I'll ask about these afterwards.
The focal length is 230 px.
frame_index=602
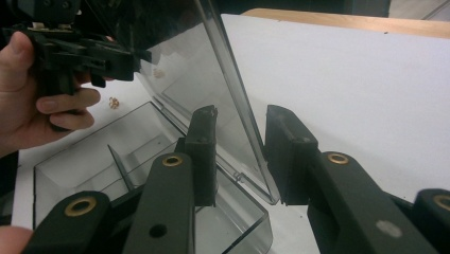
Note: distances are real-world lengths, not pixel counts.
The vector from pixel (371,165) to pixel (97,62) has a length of 23.6 centimetres.
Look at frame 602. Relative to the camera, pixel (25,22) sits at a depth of 21.5 centimetres.
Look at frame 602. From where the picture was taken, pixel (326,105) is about 24.2 centimetres away.
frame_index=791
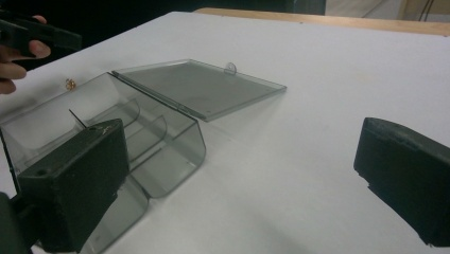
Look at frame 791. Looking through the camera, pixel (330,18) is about 45.8 centimetres away.
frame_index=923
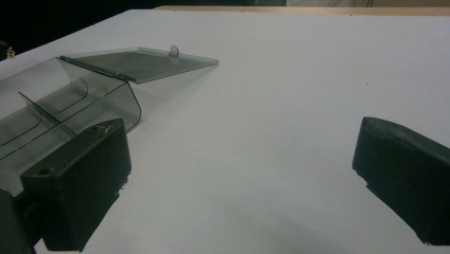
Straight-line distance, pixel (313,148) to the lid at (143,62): 27.4 centimetres.
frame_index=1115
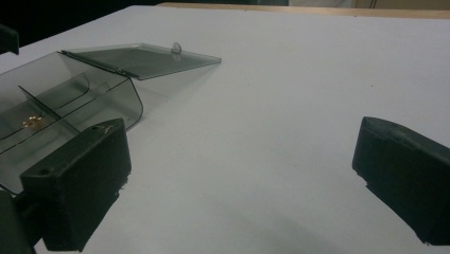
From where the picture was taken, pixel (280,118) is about 20.3 centimetres away.
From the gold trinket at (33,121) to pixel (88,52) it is 20.3 centimetres.
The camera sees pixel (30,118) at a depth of 26.3 centimetres.
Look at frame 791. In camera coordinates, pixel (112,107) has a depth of 30.1 centimetres.
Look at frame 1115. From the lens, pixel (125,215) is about 15.3 centimetres away.
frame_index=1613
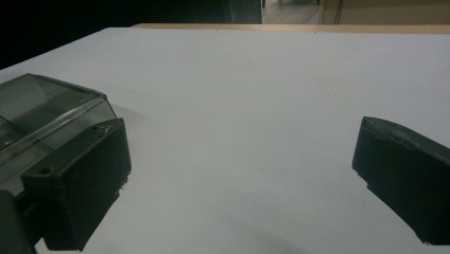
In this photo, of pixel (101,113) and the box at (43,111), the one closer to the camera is pixel (101,113).
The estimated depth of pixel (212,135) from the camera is 22.2 centimetres.
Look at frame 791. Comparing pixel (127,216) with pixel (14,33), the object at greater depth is pixel (14,33).
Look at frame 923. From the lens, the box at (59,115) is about 27.2 centimetres away.
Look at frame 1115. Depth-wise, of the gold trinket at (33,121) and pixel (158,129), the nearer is pixel (158,129).
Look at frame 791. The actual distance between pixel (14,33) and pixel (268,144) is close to 28.6 centimetres.
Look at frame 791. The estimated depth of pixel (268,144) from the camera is 20.8 centimetres.
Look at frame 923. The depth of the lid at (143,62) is 34.1 centimetres.
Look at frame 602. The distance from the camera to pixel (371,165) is 17.8 centimetres.
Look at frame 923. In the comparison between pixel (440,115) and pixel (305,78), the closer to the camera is pixel (440,115).
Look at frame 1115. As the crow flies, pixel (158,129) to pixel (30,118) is 16.8 centimetres.
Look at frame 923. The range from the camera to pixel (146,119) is 23.8 centimetres.
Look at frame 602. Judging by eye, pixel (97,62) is 19.2 centimetres from the camera.
